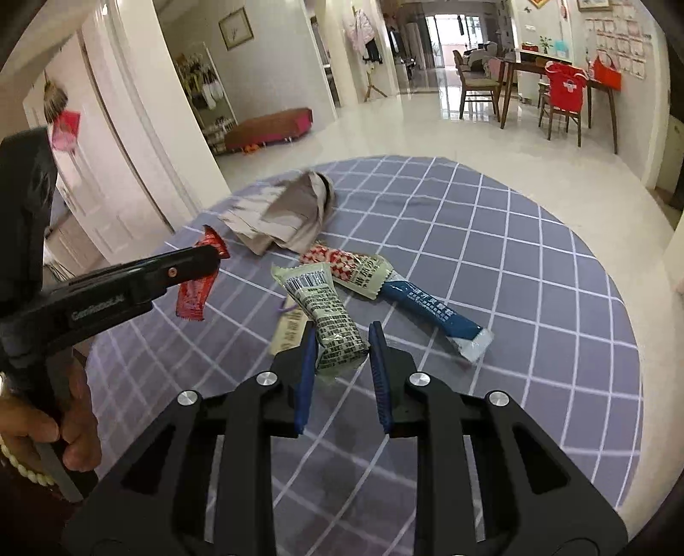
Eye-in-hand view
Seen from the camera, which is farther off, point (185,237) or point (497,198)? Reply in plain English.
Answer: It would be point (185,237).
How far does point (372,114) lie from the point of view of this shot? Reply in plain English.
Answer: That's 115.7 inches.
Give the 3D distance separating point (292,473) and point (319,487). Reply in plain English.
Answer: Around 0.7 inches.
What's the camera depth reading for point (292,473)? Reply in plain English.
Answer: About 4.2 inches from the camera.
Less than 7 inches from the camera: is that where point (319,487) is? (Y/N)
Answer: Y
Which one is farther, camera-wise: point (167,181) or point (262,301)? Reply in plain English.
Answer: Point (167,181), I'd say.
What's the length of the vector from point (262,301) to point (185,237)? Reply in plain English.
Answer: Estimated: 7.7 inches.
